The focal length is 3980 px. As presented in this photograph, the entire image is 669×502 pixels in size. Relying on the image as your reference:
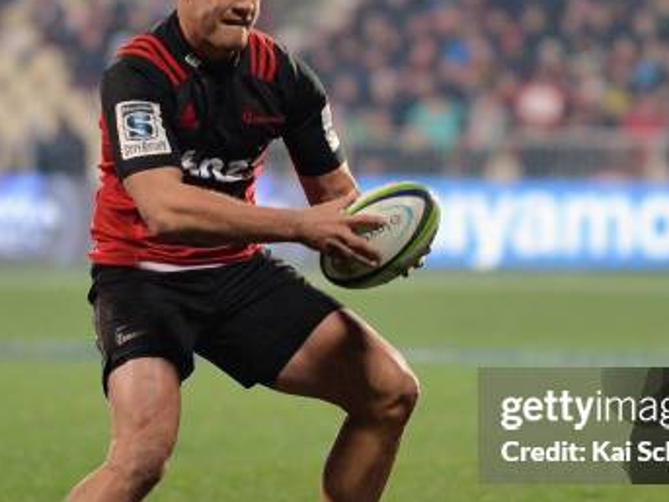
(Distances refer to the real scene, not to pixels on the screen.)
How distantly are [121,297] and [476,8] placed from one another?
153ft

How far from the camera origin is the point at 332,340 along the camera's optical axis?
38.2ft

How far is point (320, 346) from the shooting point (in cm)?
1162

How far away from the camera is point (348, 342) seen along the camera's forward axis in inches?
458

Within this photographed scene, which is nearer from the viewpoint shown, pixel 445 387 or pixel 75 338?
pixel 445 387

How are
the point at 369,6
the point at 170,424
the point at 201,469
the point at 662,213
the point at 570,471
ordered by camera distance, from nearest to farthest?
the point at 170,424 < the point at 570,471 < the point at 201,469 < the point at 662,213 < the point at 369,6

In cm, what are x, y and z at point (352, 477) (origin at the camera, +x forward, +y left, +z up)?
(1184, -5, -67)

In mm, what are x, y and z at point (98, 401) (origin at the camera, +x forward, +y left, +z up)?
(24084, 1429, -909)

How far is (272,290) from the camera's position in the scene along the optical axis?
11752mm

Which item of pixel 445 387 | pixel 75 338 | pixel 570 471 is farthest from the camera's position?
pixel 75 338

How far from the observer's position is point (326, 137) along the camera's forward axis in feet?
39.6

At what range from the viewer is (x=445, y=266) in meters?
50.1

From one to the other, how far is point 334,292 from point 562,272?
8.21m

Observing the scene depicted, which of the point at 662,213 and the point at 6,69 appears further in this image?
the point at 6,69

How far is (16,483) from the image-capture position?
17894 mm

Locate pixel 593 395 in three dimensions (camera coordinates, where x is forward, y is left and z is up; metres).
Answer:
(12.70, -0.83, -0.46)

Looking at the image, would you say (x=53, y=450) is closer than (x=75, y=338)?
Yes

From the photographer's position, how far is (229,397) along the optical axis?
2540 cm

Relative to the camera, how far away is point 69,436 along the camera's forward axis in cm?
2091

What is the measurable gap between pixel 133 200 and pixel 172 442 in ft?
2.22

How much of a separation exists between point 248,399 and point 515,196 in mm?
24646

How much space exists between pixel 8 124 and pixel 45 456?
39849mm

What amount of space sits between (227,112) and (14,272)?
36.9 m
